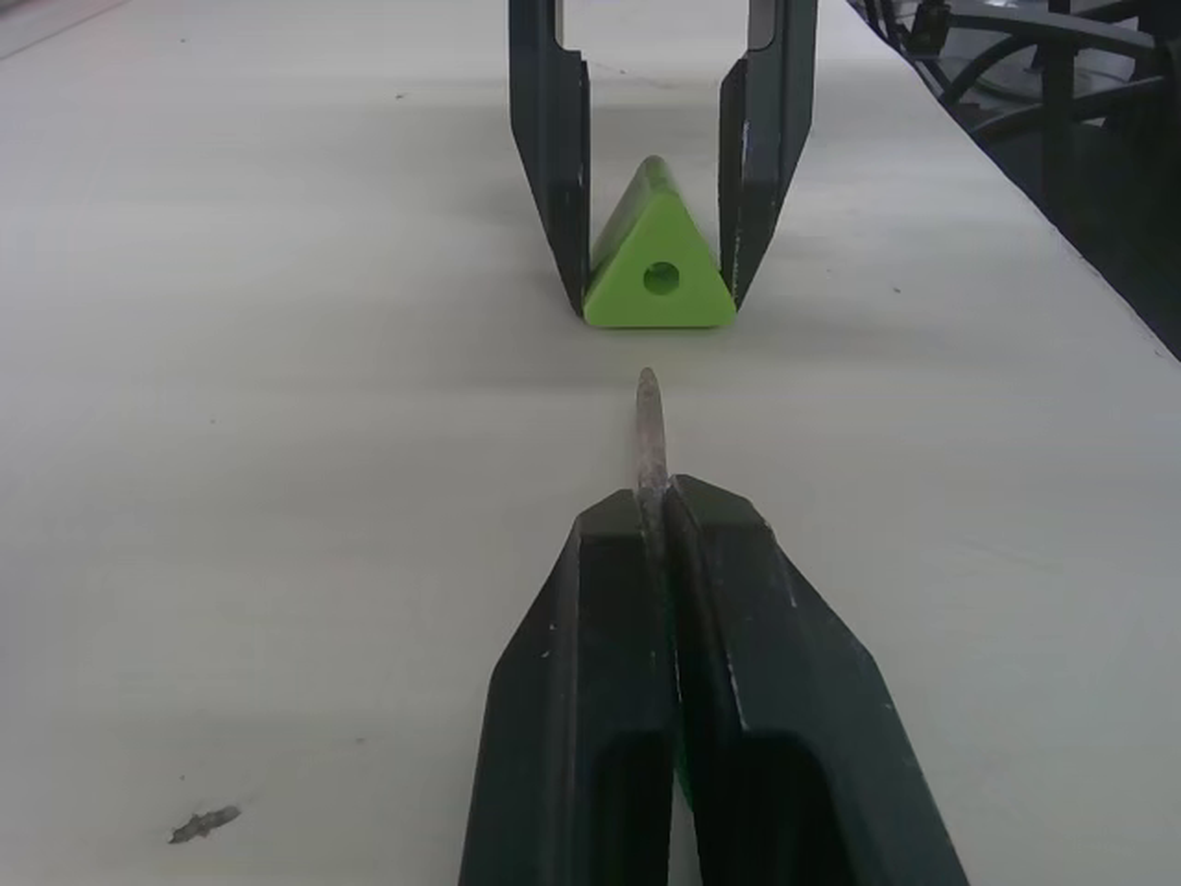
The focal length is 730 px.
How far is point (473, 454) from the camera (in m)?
0.128
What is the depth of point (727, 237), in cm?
14.9
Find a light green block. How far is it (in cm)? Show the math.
Position in the image: (654, 272)
Edge pixels: (659, 159), (659, 327)
Span in the image = 327 - 159 = 168 px
True span: about 3.7 cm
Distance = focal length * true span / span in the image = 730 * 3.7 / 168 = 16.1 cm
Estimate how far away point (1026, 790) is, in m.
0.087
